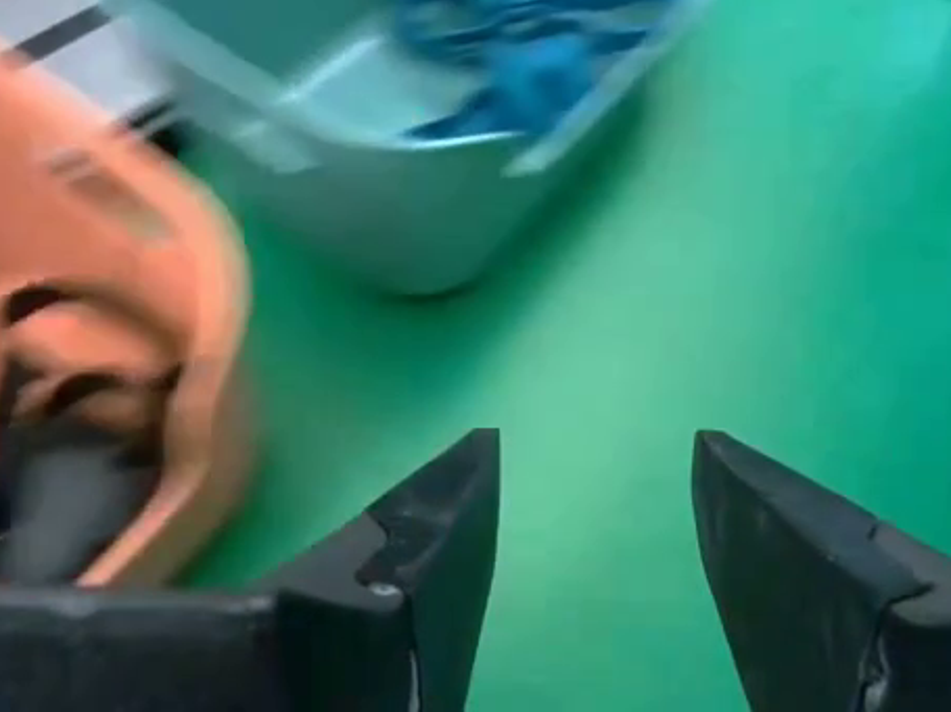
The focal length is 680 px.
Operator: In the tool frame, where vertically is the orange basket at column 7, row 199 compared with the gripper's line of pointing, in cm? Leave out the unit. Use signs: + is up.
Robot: 2.1
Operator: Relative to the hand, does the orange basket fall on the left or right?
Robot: left
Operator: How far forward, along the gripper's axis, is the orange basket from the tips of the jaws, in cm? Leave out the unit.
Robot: 15.4
